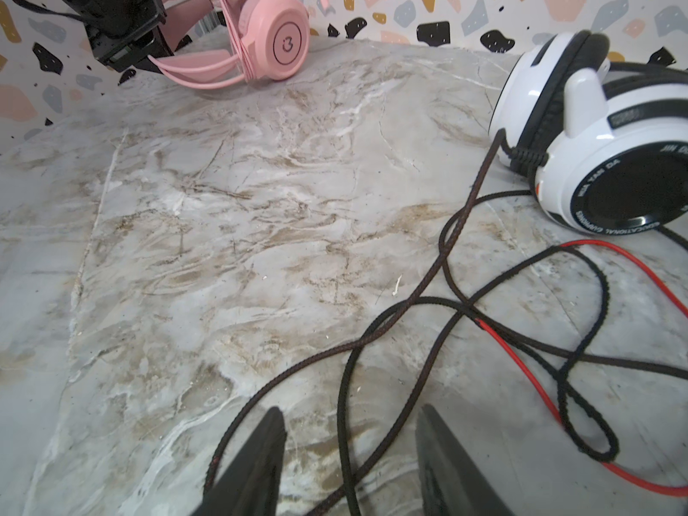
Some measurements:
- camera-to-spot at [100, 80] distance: 567 mm
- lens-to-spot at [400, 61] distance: 437 mm
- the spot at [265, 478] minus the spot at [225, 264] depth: -186 mm
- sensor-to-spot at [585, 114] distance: 170 mm
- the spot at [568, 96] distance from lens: 170 mm
